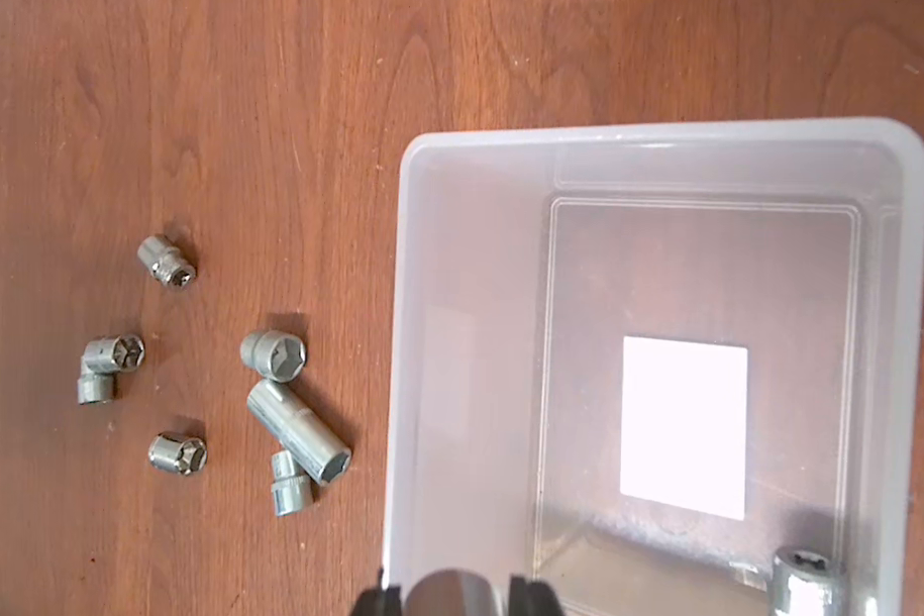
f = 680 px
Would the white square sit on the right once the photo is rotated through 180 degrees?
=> no
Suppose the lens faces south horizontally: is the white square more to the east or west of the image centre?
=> west
